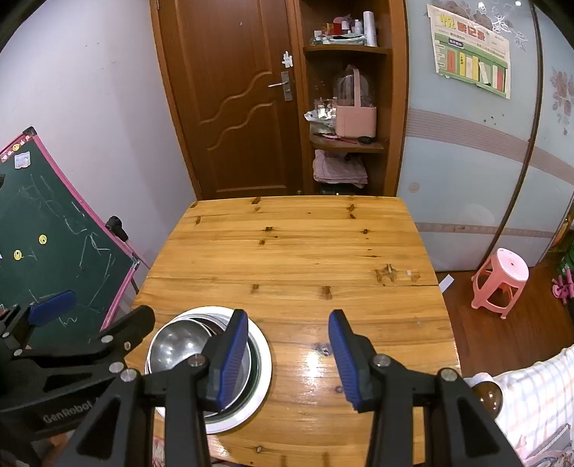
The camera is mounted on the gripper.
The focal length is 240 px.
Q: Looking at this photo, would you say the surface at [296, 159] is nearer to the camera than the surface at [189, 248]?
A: No.
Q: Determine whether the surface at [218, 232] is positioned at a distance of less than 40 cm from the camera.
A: No.
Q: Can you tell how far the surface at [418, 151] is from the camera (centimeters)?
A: Depth: 75.4 cm.
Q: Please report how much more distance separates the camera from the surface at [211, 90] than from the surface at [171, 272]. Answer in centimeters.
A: Roughly 72.4 cm.
